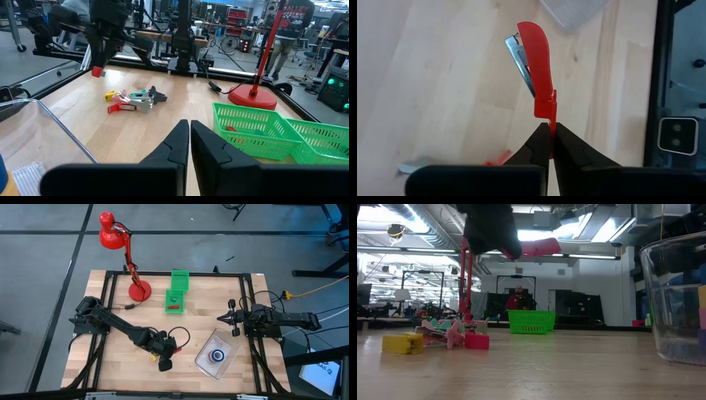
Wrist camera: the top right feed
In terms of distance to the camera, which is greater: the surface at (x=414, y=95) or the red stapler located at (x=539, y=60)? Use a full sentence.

Of the surface at (x=414, y=95) and the red stapler located at (x=539, y=60), the camera is farther from the surface at (x=414, y=95).

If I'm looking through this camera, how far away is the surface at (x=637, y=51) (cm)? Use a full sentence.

The distance between the lens and the surface at (x=637, y=51) is 26.2 centimetres.

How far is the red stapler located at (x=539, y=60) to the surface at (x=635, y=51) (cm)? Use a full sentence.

The surface at (x=635, y=51) lies at a distance from the red stapler located at (x=539, y=60) of about 22.9 centimetres.

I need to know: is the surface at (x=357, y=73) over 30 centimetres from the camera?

no

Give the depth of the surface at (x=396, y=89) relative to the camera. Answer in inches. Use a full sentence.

Seen from the camera, the surface at (x=396, y=89) lies at a depth of 7.3 inches.

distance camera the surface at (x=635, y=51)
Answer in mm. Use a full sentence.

Along the camera's viewing axis, the surface at (x=635, y=51) is 261 millimetres out.

